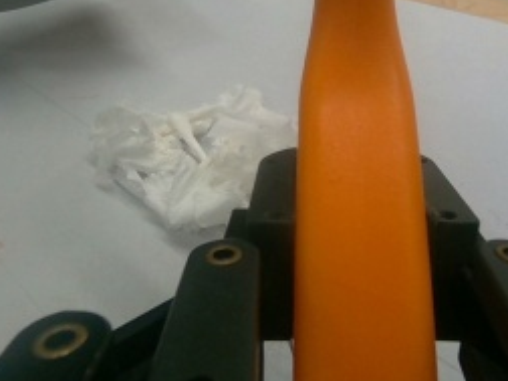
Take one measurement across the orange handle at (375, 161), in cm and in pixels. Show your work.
Actual size: about 2.2 cm
Edge pixels: (299, 161), (420, 161)
Size in pixels = 420 - 299 = 121 px
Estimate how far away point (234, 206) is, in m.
0.213
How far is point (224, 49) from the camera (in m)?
0.380
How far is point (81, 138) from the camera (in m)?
0.300
